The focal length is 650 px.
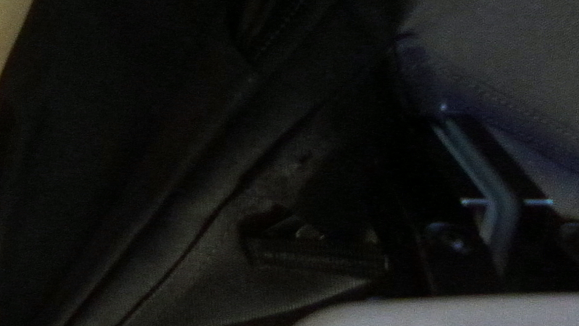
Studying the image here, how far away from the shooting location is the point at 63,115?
0.191 m

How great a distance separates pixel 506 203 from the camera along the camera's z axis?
0.155 m

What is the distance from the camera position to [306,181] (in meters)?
0.170

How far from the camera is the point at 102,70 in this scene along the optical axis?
0.618 ft

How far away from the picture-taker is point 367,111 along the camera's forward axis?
0.167 metres

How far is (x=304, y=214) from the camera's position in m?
0.175

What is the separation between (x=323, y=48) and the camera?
16.3 cm

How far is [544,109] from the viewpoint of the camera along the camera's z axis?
220 mm

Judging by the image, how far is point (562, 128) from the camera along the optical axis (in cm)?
22.6
